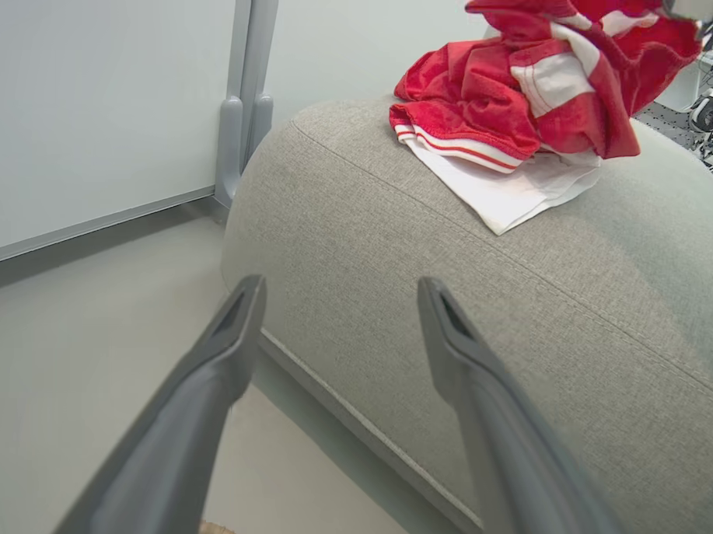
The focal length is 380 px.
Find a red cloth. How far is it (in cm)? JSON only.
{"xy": [546, 86], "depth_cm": 26.9}
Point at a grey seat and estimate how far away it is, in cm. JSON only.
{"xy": [632, 308], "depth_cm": 24.8}
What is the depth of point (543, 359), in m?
0.253
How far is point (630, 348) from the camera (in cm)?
23.9
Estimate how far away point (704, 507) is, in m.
0.222
